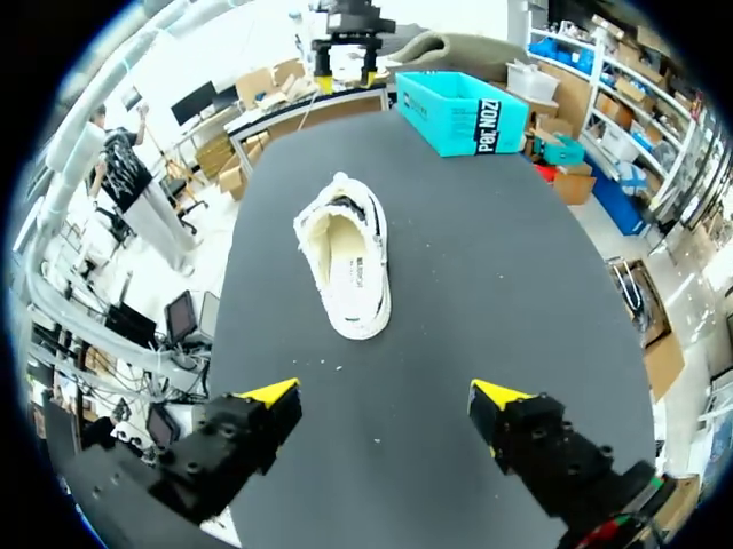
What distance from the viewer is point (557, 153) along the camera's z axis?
1.11 metres

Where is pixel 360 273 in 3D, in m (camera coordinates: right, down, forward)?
(-0.027, -0.024, 0.299)

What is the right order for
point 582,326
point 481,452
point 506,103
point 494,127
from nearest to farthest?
point 481,452
point 582,326
point 506,103
point 494,127

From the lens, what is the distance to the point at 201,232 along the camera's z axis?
1676 millimetres

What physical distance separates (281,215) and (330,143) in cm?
29.2

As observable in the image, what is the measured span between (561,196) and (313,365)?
1909mm

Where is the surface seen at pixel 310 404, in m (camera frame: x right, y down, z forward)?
(-0.085, 0.134, 0.259)

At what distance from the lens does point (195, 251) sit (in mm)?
1577

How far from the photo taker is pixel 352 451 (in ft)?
0.75

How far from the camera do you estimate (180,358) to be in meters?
0.83

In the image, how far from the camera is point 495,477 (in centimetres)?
19.1

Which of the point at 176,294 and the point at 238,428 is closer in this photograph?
the point at 238,428

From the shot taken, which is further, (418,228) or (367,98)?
(367,98)

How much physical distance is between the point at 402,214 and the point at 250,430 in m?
0.38

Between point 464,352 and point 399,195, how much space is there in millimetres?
295

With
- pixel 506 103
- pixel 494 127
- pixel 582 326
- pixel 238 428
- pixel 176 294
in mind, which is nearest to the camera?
pixel 238 428

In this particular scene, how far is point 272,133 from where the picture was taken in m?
1.29

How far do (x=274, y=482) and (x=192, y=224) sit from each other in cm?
250.1

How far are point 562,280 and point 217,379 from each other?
549mm

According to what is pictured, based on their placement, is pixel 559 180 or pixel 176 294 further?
pixel 176 294

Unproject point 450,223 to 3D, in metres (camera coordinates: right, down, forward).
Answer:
(0.111, -0.111, 0.365)

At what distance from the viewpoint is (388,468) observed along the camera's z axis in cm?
21.5

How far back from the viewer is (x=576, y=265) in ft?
1.00
